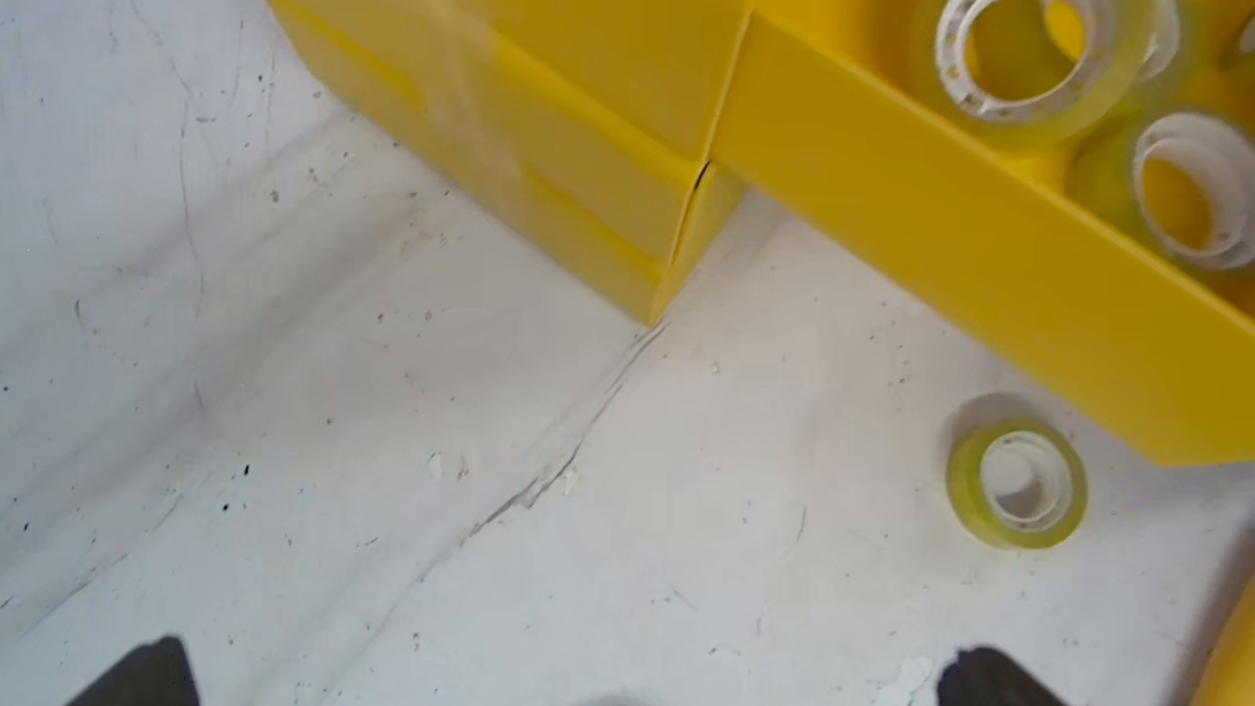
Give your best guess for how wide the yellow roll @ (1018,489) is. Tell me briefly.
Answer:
The yellow roll @ (1018,489): about 51 millimeters.
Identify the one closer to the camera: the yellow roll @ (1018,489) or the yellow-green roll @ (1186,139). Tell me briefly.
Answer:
The yellow-green roll, by the look of it.
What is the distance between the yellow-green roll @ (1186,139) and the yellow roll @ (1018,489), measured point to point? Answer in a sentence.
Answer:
My estimate is 176 millimeters.
